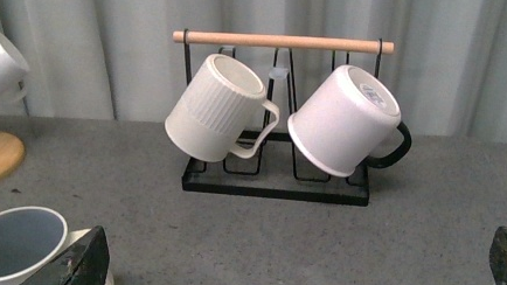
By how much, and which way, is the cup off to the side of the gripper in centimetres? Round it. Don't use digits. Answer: Twenty-one centimetres left.
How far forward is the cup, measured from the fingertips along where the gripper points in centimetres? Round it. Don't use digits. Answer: Twenty-one centimetres.
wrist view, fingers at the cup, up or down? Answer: Down.
